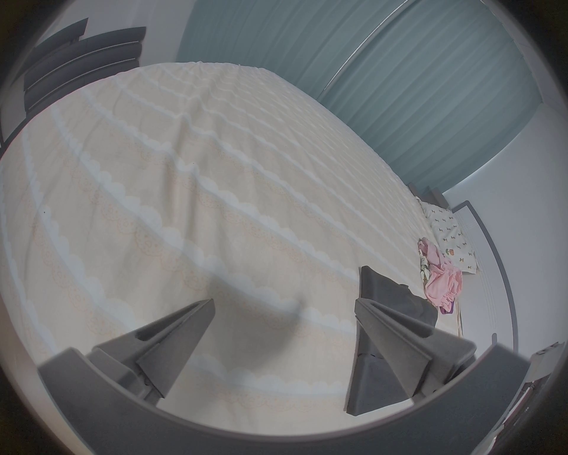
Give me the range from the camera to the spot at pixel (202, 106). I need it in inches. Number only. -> 8.8
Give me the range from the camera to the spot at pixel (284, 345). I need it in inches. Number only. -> 4.9
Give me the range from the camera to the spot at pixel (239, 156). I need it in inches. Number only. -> 8.2
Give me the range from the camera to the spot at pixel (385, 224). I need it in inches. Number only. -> 15.0
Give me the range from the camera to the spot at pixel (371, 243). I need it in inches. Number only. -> 11.4
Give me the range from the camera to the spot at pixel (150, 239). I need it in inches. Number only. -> 4.1
